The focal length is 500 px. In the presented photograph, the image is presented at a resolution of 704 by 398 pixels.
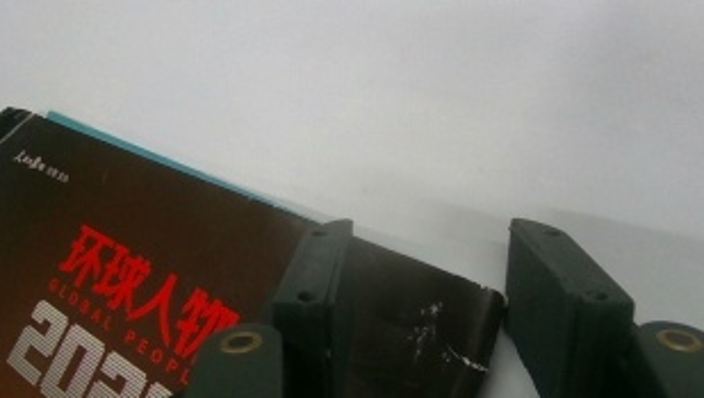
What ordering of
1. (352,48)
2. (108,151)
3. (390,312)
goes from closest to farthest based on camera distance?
(390,312) → (352,48) → (108,151)

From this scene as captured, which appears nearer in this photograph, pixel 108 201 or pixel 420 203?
pixel 420 203

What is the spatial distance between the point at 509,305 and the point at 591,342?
3.2 centimetres

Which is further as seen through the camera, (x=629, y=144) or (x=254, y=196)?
(x=254, y=196)

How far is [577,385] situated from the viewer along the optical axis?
0.231 feet

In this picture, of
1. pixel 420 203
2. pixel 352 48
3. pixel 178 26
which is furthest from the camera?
pixel 178 26

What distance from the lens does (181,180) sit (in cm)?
17.4

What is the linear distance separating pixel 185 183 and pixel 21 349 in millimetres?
80

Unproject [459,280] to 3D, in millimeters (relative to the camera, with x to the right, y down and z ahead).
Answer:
(27, 21, 122)

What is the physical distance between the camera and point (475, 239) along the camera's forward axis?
12.9 centimetres

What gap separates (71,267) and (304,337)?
0.14 meters

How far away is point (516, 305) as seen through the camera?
8.9 cm

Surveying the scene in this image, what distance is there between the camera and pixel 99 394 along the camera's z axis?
14.6cm

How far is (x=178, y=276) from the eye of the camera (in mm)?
153

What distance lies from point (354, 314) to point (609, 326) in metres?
0.06

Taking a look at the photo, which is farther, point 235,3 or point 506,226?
point 235,3

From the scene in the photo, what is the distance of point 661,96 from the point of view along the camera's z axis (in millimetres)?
122

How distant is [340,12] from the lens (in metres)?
0.18

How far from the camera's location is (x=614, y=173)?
0.12 meters

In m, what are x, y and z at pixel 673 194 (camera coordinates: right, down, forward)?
(0.076, -0.001, 0.112)

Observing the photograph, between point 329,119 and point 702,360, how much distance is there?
0.13 metres

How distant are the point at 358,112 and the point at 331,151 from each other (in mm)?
15

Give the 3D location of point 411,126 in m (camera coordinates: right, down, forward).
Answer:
(0.018, -0.022, 0.151)
